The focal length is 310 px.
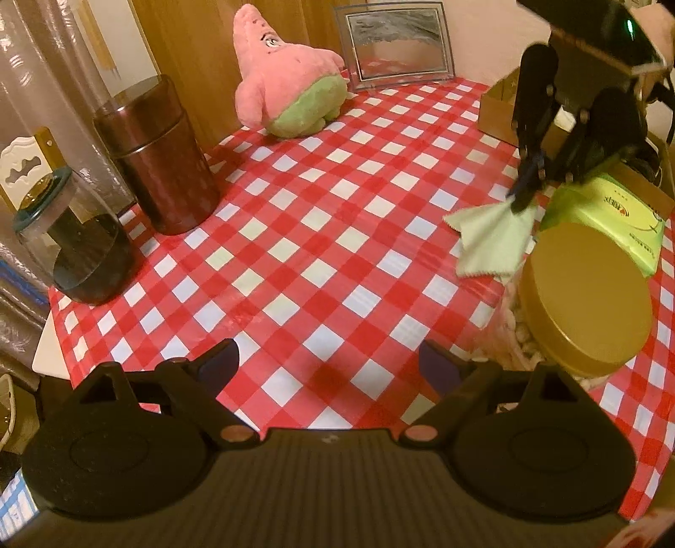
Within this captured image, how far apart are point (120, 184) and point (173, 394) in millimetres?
1321

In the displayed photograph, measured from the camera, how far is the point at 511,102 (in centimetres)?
45.3

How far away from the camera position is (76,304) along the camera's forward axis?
33.2 cm

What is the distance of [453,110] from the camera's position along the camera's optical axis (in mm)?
454

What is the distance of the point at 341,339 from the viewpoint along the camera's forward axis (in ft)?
0.891

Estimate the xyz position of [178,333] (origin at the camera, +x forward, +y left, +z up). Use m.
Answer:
(0.294, 0.154, -0.068)

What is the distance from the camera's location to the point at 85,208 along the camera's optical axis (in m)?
0.293

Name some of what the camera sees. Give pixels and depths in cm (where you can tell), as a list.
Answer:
- dark glass jar [80,249]
- green wipe [494,240]: 25.5 cm

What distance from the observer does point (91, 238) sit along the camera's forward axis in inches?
11.76

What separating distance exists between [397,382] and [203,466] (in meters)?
0.219

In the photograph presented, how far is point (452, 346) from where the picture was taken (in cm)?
25.3

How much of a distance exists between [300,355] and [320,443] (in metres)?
0.215

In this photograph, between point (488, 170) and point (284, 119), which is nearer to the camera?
point (488, 170)

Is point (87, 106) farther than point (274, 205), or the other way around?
point (87, 106)

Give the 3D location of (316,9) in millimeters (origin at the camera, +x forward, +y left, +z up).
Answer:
(466, 24, 506)

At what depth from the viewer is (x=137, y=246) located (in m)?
0.380

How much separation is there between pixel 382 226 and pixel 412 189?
0.069 metres

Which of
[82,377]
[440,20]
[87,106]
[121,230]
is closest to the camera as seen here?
[82,377]
